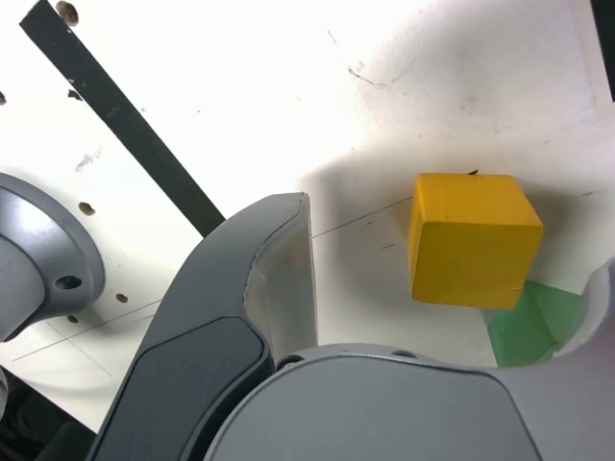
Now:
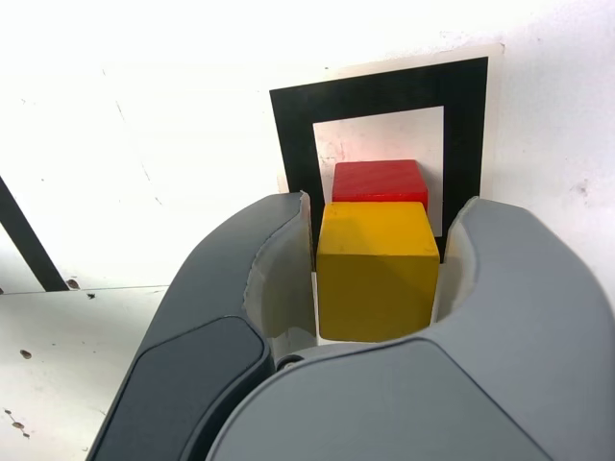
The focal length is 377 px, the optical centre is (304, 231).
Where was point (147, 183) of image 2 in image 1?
[334, 51]
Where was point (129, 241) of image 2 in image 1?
[322, 158]
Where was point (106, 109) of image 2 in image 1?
out of view
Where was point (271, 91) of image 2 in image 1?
out of view
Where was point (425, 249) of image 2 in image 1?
moved
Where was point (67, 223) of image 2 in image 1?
[239, 163]
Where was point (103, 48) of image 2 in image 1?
out of view
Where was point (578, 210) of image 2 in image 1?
out of view
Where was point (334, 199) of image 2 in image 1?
moved
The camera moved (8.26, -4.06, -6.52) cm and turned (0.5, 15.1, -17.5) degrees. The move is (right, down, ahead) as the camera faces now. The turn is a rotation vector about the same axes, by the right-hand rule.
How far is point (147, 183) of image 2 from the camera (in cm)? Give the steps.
Same point in image 1: (334, 51)
Lens distortion: small
Corrected for the turn = (334, 51) rotated by (-0.5, -15.1, 17.5) degrees = (288, 58)
Disparity in x = 288 - 147 = 141 px
Pixels from centre = 288 - 304 = -16 px
Depth = (focal length * move right - pixels from centre * move ahead) / disparity = (377 * 8.26 - (-16) * (-6.52)) / 141 = (3114.02 - 104.32) / 141 = 3009.7 / 141 = 21.3 cm
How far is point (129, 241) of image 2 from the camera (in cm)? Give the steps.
Same point in image 1: (322, 158)
Lens distortion: small
Corrected for the turn = (322, 158) rotated by (-0.5, -15.1, 17.5) degrees = (244, 154)
Disparity in x = 244 - 129 = 115 px
Pixels from centre = 244 - 304 = -60 px
Depth = (focal length * move right - pixels from centre * move ahead) / disparity = (377 * 8.26 - (-60) * (-6.52)) / 115 = (3114.02 - 391.2) / 115 = 2722.82 / 115 = 23.7 cm
